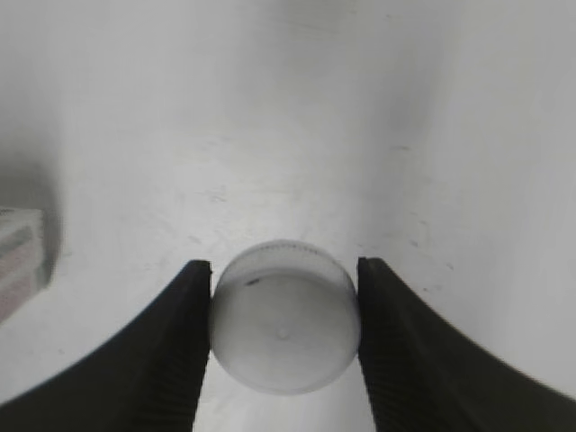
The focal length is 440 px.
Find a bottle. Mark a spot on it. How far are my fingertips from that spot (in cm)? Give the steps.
Where the fingertips would meet: at (285, 292), depth ~ 12.1 cm
Bottle: at (284, 328), depth ~ 10.4 cm
Ahead = object depth - fingertip depth = 10.4 - 12.1 = -1.7 cm
Right of the fingertips ~ 0.0 cm
Down from the fingertips ~ 0.5 cm
Straight-line distance = sqrt(ahead**2 + right**2 + down**2) = sqrt((-1.7)**2 + 0.0**2 + 0.5**2) = 1.8 cm
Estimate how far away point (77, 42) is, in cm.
24.6
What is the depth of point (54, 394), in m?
0.064
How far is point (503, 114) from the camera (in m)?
0.256
